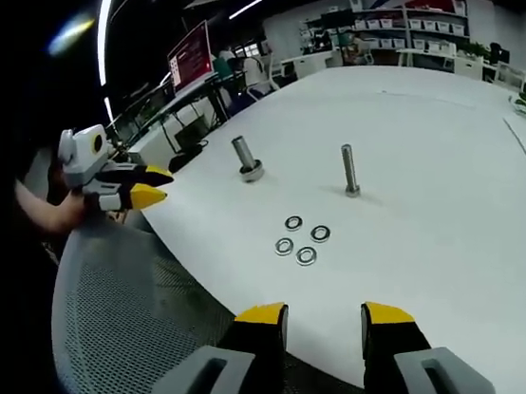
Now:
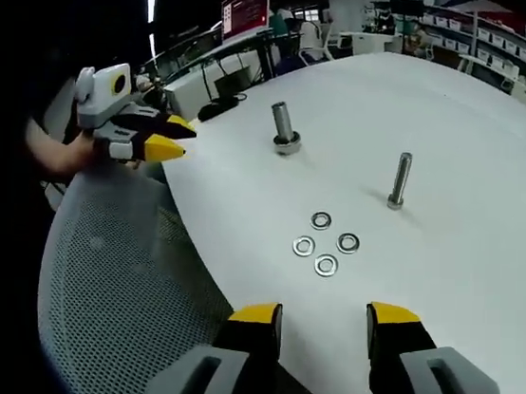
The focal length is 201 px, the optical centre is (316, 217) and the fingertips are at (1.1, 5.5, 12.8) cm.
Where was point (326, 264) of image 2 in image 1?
[306, 255]
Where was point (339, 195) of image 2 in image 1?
[304, 199]
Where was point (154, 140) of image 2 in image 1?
[138, 188]
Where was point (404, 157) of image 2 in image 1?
[345, 148]
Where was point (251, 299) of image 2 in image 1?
[248, 302]
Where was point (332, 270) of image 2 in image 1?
[312, 258]
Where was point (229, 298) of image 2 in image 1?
[228, 307]
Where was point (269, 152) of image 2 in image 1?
[237, 182]
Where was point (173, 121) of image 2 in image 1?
[151, 170]
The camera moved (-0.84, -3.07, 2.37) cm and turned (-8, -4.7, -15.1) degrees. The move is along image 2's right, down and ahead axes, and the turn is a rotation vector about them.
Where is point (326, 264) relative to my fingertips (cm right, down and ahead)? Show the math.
Match in image 1: (306, 255)
Lens distortion: small
Without the rotation = (306, 255) rotated by (8, 4.7, 15.1) degrees = (317, 225)
Shift in y = 225 - 264 = -39 px
Pixels from centre = 225 - 217 = 8 px
Depth = (focal length * move down - pixels from centre * move ahead) / shift = (201 * (-3.07) - 8 * 2.37) / (-39) = (-617.07 - 18.96) / (-39) = -636.03 / (-39) = 16.3 cm
Right of the camera = (x - centre x) * depth / focal length = (326 - 316) * 16.3 / 201 = 0.8 cm
Down from the camera = (y - centre y) * depth / focal length = (264 - 217) * 16.3 / 201 = 3.8 cm
Offset = (right, down, depth) - fingertips = (0.8, 3.8, 16.3) - (1.1, 5.5, 12.8) = (-0.3, -1.7, 3.5) cm
Between the fingers? no
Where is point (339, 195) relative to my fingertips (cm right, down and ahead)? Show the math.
Match in image 1: (304, 199)
Lens distortion: small
Without the rotation = (304, 199) rotated by (8, 4.7, 15.1) degrees = (329, 170)
Shift in y = 170 - 195 = -25 px
Pixels from centre = 170 - 217 = -47 px
Depth = (focal length * move down - pixels from centre * move ahead) / shift = (201 * (-3.07) - (-47) * 2.37) / (-25) = (-617.07 - (-111.39)) / (-25) = -505.68 / (-25) = 20.2 cm
Right of the camera = (x - centre x) * depth / focal length = (339 - 316) * 20.2 / 201 = 2.3 cm
Down from the camera = (y - centre y) * depth / focal length = (195 - 217) * 20.2 / 201 = -2.2 cm
Offset = (right, down, depth) - fingertips = (2.3, -2.2, 20.2) - (1.1, 5.5, 12.8) = (1.2, -7.7, 7.4) cm
Between the fingers? no
